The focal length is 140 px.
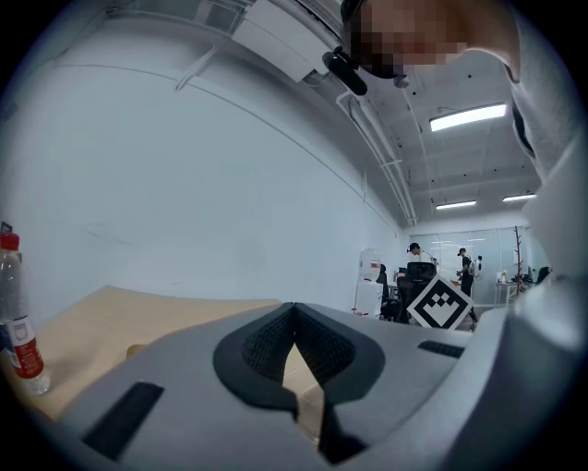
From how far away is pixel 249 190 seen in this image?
0.92 m

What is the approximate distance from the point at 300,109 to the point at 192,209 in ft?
5.62

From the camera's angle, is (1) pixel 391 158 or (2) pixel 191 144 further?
(1) pixel 391 158

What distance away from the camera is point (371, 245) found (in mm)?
2300

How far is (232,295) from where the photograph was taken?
77.9 centimetres

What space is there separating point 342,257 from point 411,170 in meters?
3.90

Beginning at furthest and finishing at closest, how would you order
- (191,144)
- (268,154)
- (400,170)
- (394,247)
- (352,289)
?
(394,247), (400,170), (352,289), (268,154), (191,144)

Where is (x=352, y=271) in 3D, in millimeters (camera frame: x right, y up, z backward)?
(780, -490, -1760)

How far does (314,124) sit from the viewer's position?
1525 mm

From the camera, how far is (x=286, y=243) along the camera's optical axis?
1093 millimetres

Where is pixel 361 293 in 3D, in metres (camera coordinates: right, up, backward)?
(0.934, -0.801, -1.743)

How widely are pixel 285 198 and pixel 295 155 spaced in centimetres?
49.3

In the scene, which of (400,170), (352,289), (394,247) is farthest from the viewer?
(394,247)

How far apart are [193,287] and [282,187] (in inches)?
37.64

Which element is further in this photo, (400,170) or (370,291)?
(400,170)

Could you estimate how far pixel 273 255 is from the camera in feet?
3.30

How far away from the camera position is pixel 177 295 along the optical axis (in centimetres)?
57.7

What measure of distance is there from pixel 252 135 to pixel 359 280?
6.947ft

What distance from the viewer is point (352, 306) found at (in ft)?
5.70

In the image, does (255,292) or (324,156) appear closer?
(255,292)

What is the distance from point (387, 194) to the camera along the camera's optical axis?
341.7 centimetres

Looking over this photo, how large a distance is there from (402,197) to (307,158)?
286.2 centimetres

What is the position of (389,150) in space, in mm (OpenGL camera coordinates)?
(1495, 1331, -1749)
